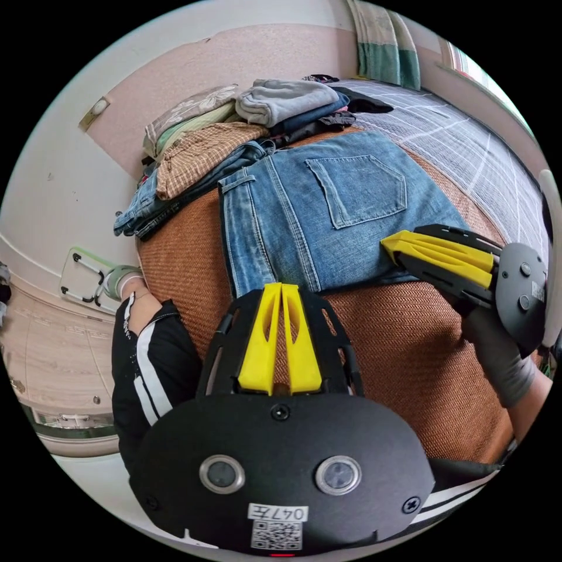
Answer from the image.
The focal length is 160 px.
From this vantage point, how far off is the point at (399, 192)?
29.8 centimeters from the camera.

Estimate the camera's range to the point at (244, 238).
Around 33.5 centimeters.

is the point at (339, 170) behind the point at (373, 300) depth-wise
Yes

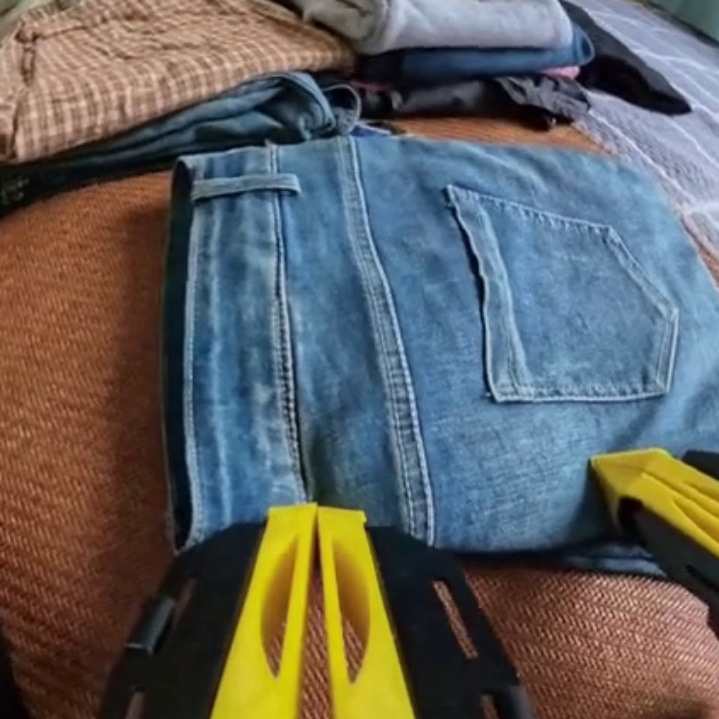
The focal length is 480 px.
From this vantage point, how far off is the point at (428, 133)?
62.0 centimeters from the camera.

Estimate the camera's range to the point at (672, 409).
Around 39.4 centimeters.

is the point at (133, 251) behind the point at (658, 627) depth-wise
Yes

